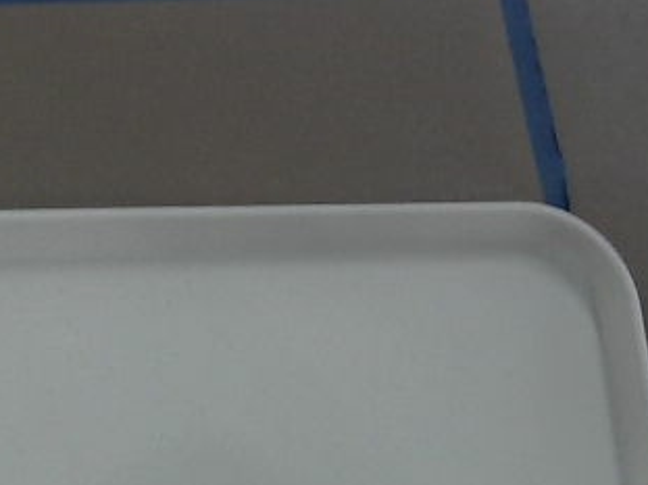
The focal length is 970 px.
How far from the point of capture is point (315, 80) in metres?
0.319

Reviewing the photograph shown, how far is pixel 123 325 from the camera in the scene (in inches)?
11.11

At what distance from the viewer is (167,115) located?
12.20 inches

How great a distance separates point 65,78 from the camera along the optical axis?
12.30 inches

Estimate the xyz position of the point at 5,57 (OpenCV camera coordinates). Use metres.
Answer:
(-0.097, -0.057, 0.314)

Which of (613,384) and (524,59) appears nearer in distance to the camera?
(613,384)

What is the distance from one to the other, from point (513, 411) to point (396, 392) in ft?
0.115

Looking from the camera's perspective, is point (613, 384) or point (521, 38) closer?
point (613, 384)

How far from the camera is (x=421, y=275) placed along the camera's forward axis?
0.963ft

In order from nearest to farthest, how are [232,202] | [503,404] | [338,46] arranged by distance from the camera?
1. [503,404]
2. [232,202]
3. [338,46]

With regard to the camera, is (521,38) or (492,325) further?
(521,38)

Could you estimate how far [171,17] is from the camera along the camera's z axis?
32.3cm

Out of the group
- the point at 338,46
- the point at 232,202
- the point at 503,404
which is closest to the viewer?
the point at 503,404

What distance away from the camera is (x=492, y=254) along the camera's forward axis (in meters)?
0.296

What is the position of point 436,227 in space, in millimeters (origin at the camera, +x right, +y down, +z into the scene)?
(35, -5, 297)

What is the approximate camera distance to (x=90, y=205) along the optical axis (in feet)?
0.975

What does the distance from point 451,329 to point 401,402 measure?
2.7cm

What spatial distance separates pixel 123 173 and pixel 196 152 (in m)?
0.022

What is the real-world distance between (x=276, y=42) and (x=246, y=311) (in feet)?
0.305

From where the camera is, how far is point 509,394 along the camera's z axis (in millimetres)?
281

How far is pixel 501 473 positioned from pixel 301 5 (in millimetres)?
166

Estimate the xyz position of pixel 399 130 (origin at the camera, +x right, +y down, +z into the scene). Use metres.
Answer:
(0.024, -0.036, 0.314)

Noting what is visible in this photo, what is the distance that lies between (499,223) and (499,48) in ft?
0.221
